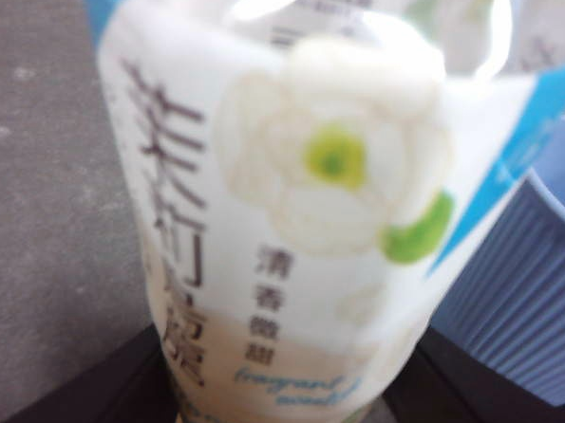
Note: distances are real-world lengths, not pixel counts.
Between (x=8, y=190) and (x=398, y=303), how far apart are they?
249 millimetres

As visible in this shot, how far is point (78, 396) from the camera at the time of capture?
3.01 inches

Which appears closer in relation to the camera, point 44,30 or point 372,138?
point 372,138

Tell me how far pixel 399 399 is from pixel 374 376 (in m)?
0.037

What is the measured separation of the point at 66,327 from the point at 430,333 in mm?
161

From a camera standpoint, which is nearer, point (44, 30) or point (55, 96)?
point (55, 96)

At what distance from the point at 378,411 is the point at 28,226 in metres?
0.194

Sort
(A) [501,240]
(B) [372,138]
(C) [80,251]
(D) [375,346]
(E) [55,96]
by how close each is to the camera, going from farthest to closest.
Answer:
(E) [55,96]
(C) [80,251]
(A) [501,240]
(D) [375,346]
(B) [372,138]

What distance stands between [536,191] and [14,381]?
19.9cm

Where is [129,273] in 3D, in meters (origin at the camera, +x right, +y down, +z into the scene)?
(-0.076, 0.031, 0.215)

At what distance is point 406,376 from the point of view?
0.317 feet

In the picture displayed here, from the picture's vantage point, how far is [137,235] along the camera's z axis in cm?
23.2

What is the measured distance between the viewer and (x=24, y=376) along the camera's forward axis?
175 millimetres

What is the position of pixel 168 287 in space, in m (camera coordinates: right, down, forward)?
(-0.017, 0.011, 0.065)

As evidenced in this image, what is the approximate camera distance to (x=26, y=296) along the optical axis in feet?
0.653

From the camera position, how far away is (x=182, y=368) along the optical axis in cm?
7.7

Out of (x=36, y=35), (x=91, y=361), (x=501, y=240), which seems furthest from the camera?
(x=36, y=35)

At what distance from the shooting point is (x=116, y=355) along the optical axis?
91 mm

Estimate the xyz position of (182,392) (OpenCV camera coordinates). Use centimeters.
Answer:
(-1.9, 3.5, 8.4)

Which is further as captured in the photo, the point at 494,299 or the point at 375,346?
the point at 494,299

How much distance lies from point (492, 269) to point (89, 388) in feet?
0.409

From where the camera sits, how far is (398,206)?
4.6 centimetres

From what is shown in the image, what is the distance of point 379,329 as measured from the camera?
0.062 metres
